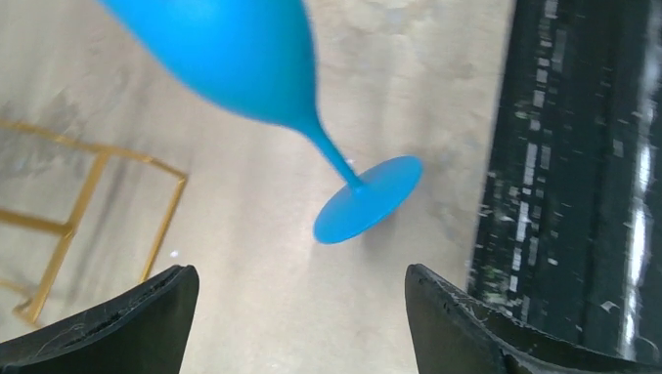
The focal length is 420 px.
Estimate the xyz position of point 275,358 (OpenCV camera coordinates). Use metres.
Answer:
(-0.040, 0.123, 0.295)

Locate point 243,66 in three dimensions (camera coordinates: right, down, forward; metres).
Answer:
(-0.038, -0.052, 0.185)

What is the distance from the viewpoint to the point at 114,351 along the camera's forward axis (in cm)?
8.7

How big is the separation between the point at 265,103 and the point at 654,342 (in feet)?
0.794

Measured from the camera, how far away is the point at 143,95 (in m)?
0.406

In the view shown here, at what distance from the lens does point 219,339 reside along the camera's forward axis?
312 millimetres

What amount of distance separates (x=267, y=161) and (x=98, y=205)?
176mm

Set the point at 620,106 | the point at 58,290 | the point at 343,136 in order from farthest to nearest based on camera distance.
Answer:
the point at 58,290 > the point at 343,136 > the point at 620,106

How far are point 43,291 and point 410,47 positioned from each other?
0.342 m

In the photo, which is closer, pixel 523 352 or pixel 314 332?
pixel 523 352

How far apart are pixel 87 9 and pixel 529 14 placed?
1.490ft

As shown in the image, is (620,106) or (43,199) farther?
(43,199)

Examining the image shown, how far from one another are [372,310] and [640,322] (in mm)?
153

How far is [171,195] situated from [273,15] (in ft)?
0.747

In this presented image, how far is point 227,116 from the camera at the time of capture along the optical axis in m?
0.367

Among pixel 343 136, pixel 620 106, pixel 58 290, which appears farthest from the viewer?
pixel 58 290

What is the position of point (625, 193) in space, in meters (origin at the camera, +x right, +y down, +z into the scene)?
(0.175, 0.004, 0.252)

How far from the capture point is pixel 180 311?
12.8 centimetres

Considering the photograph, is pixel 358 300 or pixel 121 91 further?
pixel 121 91

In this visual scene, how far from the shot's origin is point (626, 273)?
240 millimetres

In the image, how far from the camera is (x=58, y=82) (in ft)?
1.485

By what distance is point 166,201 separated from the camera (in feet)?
1.187

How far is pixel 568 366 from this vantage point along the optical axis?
62 mm
